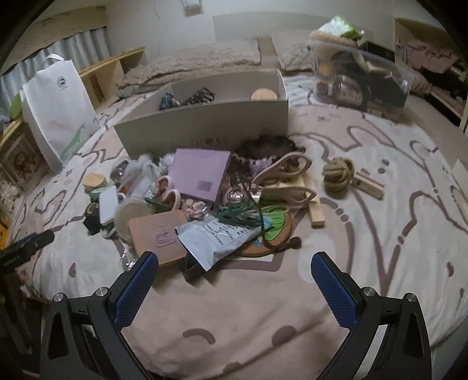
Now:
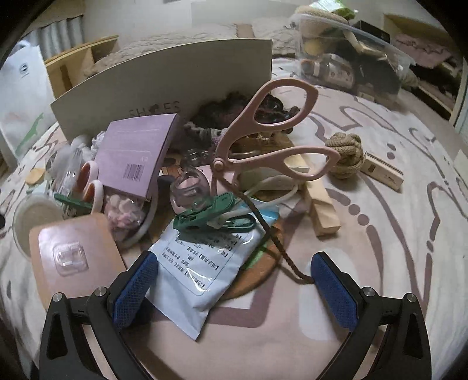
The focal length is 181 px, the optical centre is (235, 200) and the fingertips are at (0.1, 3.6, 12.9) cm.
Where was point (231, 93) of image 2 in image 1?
[261, 136]
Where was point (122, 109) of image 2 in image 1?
[182, 137]
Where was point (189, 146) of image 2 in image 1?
[234, 169]
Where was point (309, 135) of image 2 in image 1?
[316, 157]
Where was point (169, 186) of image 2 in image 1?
[223, 193]
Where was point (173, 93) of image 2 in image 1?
[222, 131]
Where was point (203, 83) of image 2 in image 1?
[243, 127]
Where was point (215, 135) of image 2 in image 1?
[252, 164]
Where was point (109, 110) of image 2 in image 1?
[172, 137]
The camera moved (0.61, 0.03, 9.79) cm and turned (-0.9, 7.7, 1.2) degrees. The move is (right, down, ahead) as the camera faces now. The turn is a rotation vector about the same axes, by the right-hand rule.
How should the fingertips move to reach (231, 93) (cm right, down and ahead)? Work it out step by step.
In image 1: (261, 136)
Lens distortion: too large to triangulate
Depth by eye ≈ 14.7 cm
Right of the camera ≈ -0.4 cm
Down from the camera ≈ -10.0 cm
Offset = (right, down, depth) - fingertips = (-0.4, -10.0, 14.7) - (0.1, 3.6, 12.9) = (-0.5, -13.6, 1.8) cm
Would closing now pinch that exact spot? no
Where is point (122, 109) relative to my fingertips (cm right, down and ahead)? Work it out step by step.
In image 1: (182, 137)
Lens distortion: too large to triangulate
Depth by eye ≈ 15.2 cm
Right of the camera ≈ -12.5 cm
Down from the camera ≈ -10.1 cm
Offset = (right, down, depth) - fingertips = (-12.5, -10.1, 15.2) - (0.1, 3.6, 12.9) = (-12.6, -13.7, 2.3) cm
Would closing now pinch that exact spot? no
